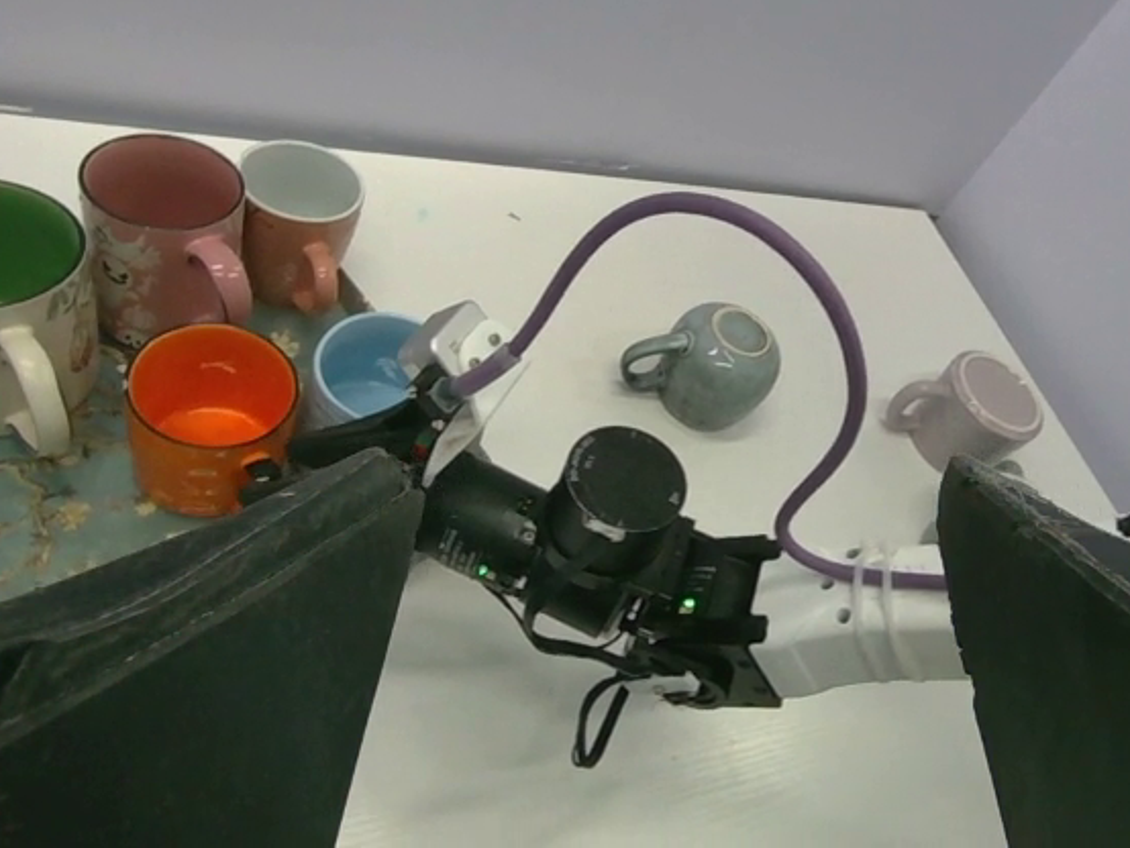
Input: Drawing a vertical divider line midway between the round grey mug at [714, 374] and the handle at [41, 420], which side of it is the handle at [41, 420] on, left or right?
A) right
B) left
Output: B) left
Input: If the handle at [41, 420] and the round grey mug at [714, 374] got mixed up and traded places, where would the round grey mug at [714, 374] sit relative to the handle at [41, 420] afterward, right or left?
A) right
B) left
Output: B) left
Input: If a function returns true when its first argument is farther from the camera, does `check(the handle at [41, 420], the round grey mug at [714, 374])` return true?
A) yes
B) no
Output: B) no
